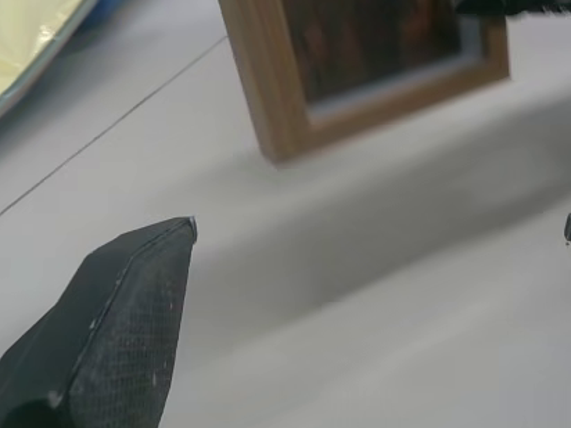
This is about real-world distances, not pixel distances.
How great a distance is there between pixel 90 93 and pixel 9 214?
0.12m

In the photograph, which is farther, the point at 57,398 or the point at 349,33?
the point at 349,33

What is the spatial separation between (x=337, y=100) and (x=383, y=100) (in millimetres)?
20

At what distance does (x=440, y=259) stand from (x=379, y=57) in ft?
0.33

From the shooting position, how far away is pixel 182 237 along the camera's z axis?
9.5 cm

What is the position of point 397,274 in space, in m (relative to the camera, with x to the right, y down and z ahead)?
(0.054, 0.029, 0.263)

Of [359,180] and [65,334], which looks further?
[359,180]

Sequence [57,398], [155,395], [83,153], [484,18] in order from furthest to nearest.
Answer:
[83,153], [484,18], [155,395], [57,398]

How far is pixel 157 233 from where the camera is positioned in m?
0.09

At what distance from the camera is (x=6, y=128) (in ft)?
1.27

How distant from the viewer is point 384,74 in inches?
9.60

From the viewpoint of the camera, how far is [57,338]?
64 millimetres

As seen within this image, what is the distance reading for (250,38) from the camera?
0.21 meters

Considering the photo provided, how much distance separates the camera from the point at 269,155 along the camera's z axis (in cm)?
24.0

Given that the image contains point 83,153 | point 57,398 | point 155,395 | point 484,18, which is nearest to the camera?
point 57,398

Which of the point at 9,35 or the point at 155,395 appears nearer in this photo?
the point at 155,395

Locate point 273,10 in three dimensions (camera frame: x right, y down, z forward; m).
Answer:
(-0.004, -0.080, 0.212)

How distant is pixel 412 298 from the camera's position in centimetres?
25.3

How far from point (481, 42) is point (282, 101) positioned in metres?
0.10

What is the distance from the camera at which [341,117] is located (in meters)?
0.24

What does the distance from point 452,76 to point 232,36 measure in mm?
102

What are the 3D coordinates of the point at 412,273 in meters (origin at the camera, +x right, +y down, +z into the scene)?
(0.061, 0.029, 0.261)

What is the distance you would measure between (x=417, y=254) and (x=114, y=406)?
0.720 feet
